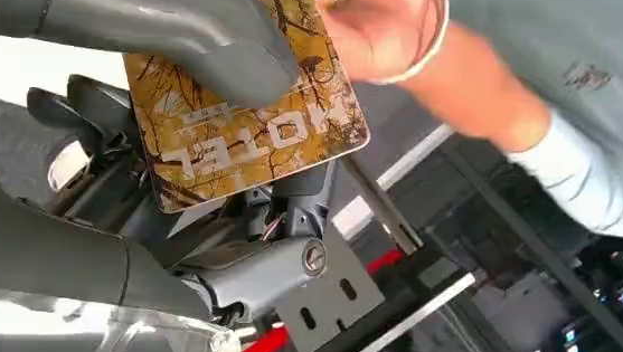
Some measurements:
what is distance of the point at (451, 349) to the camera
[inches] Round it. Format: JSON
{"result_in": 134}
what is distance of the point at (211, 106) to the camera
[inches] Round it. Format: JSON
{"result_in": 5}
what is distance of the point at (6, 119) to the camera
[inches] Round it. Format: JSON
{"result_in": 51}
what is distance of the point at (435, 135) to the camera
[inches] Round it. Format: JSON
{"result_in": 131}
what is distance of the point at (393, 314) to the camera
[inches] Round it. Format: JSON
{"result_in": 36}
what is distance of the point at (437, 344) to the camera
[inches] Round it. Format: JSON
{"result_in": 136}
